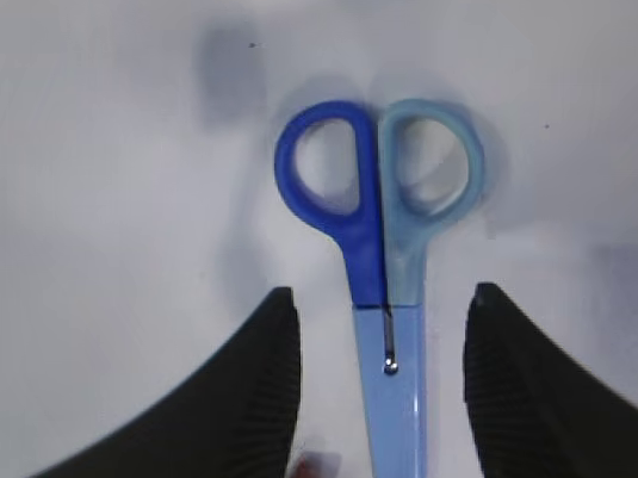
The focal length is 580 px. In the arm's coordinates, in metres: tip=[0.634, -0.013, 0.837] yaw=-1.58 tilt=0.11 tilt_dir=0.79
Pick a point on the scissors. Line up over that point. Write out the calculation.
Scissors: pixel (378, 261)
Spot straight below the gripper: (385, 236)
Error right in the picture: about -0.002 m
Error up in the picture: about -0.007 m
Picture right, in the arm's axes = (cos(yaw), sin(yaw)) = (cos(-1.58), sin(-1.58)) = (-0.009, -1.000)
Picture up, in the arm's axes = (-sin(yaw), cos(yaw)) = (1.000, -0.009)
Move = error right * picture right + error up * picture up = -0.002 * (-0.009, -1.000) + (-0.007) * (1.000, -0.009) = (-0.007, 0.002) m
Goal = tip + move = (0.634, -0.013) + (-0.007, 0.002) = (0.627, -0.011) m
Length of the move = sqrt((-0.007)^2 + 0.002^2) = 0.007 m
Lined up before moving (within 0.02 m)? 0.007 < 0.02, so yes
